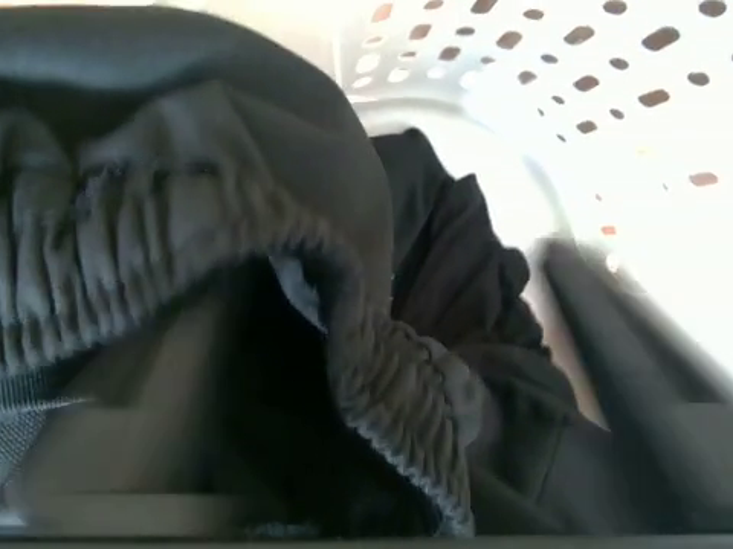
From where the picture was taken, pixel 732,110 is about 13 inches away.
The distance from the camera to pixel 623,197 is 17 inches.
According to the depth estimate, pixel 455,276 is 12 inches from the camera.
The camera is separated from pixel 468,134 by 19 inches.
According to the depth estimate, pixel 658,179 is 16 inches from the camera.
